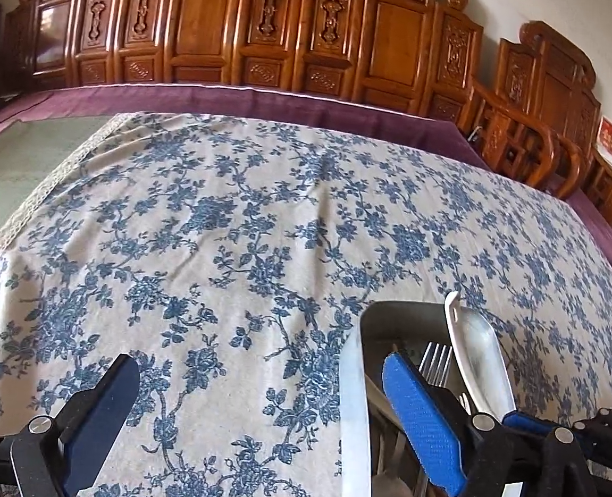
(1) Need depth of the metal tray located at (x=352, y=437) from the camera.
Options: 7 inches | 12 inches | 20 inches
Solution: 7 inches
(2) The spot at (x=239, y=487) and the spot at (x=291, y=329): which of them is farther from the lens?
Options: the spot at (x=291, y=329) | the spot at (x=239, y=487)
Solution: the spot at (x=291, y=329)
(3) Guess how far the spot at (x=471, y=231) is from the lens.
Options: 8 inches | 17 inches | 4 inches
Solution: 17 inches
